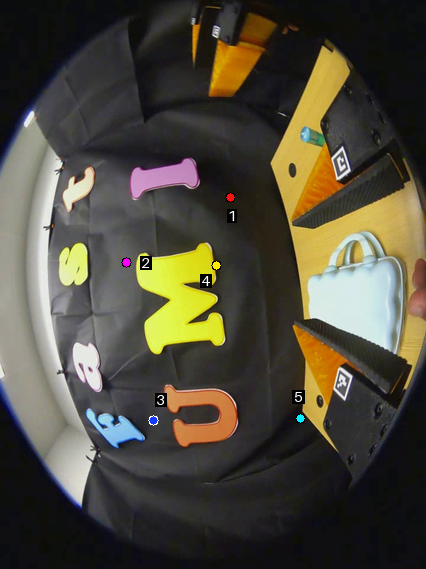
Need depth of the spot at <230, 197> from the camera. Approx. 59.1 cm
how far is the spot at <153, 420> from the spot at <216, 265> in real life Approx. 64.3 cm
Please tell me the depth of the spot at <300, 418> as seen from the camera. Approx. 56.1 cm
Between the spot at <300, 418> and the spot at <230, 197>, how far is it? Approx. 93.7 cm
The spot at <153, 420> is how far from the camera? Approx. 54.5 cm
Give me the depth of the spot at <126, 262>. Approx. 57.0 cm
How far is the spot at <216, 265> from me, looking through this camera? Approx. 57.6 cm
